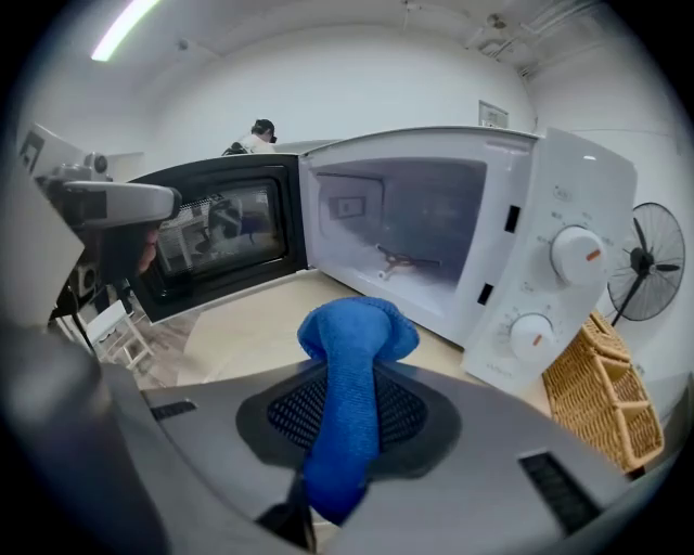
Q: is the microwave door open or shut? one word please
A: open
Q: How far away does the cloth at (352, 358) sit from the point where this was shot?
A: Close to 8.9 centimeters.
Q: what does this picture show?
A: a gripper holding a blue cloth in front of a white microwave on a table, with a wicker basket and a fan off to the right and a person in the background.
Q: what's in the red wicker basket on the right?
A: the basket is tan, not red
